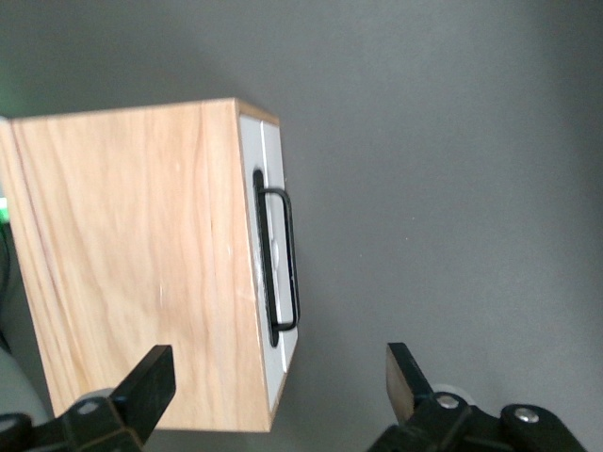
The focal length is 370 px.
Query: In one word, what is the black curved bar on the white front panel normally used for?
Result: Pulling
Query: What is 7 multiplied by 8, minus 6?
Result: 50
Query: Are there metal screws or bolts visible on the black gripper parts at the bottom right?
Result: Yes, there are
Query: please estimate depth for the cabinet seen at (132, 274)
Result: 0.373 metres
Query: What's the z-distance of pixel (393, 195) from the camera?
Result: 0.534 metres
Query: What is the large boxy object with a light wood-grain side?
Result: A wooden cabinet or box
